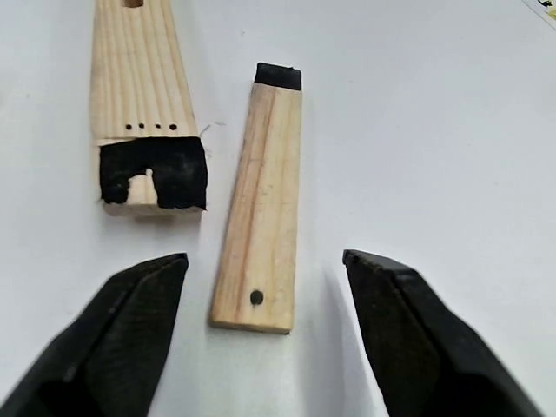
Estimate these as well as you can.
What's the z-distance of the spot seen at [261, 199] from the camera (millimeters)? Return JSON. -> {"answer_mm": 109}
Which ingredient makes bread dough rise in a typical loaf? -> Yeast
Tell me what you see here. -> Two pale wooden pieces with black-coloured ends lie on a white surface, and the narrower one sits between two black gripper fingers.
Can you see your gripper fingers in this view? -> Yes, both of them.
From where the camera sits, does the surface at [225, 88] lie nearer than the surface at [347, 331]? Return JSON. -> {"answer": false}
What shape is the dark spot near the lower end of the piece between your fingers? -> Round
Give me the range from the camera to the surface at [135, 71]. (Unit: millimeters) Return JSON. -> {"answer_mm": 117}
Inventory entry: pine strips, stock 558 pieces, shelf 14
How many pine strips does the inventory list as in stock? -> The inventory lists 558 pieces in stock.
